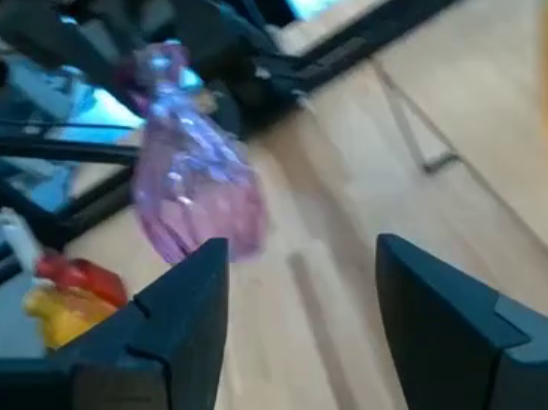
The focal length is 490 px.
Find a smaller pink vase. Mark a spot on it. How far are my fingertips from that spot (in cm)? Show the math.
Where the fingertips would meet: pixel (306, 256), depth ≈ 10.9 cm
Smaller pink vase: pixel (198, 201), depth ≈ 23.3 cm
Forward = object depth - fingertip depth = 23.3 - 10.9 = 12.4 cm
Right of the fingertips ≈ -3.9 cm
Down from the fingertips ≈ -0.5 cm
Straight-line distance = √(forward² + right² + down²) = √(12.4² + (-3.9)² + (-0.5)²) = 13.0 cm
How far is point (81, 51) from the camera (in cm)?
24.3
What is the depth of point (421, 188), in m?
0.481
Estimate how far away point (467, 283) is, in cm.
8.0
